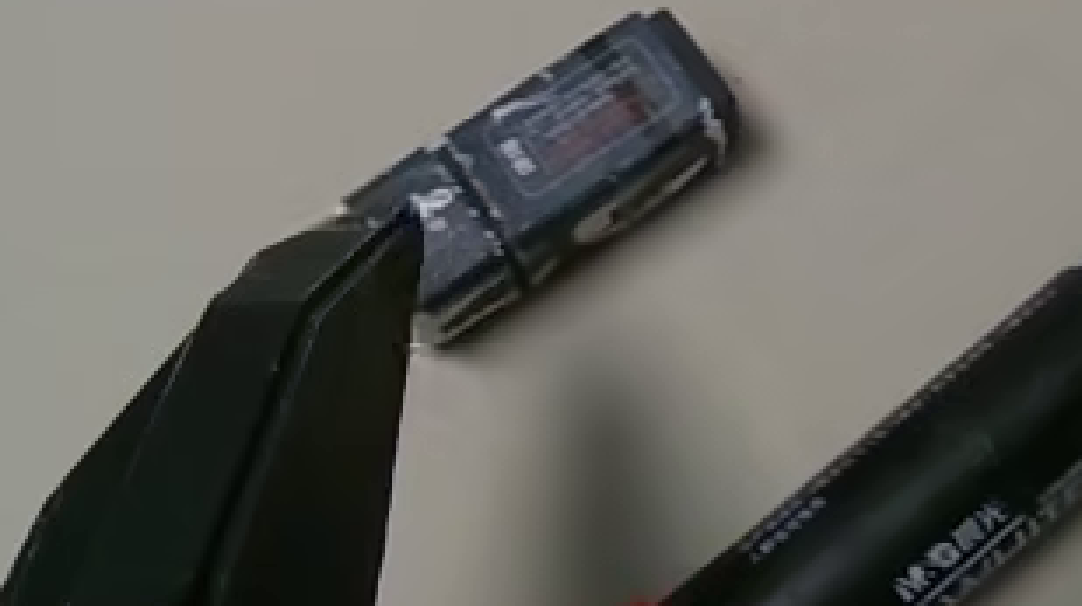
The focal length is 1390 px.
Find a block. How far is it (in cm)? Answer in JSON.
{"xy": [572, 148], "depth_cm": 14.8}
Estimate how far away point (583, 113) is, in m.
0.15
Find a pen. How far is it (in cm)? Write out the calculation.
Pixel: (1010, 453)
Edge pixels: (914, 397), (1033, 544)
Span in pixels = √((1033 − 914)² + (544 − 397)²) = 189 px
Physical span ≈ 1.8 cm
Distance = focal length × physical span / span in pixels = 1390 × 1.8 / 189 = 13.2 cm
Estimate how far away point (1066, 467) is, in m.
0.13
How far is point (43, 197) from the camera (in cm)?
15.7
